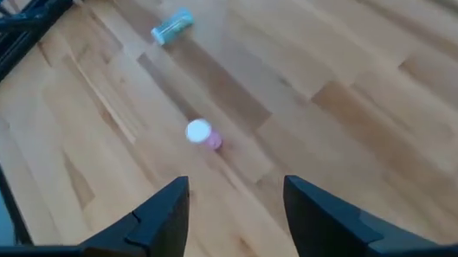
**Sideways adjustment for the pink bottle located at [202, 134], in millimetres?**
Left by 25 mm

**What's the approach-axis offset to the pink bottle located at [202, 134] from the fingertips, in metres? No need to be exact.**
0.20 m

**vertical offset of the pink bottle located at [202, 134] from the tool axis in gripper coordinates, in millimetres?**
Down by 51 mm

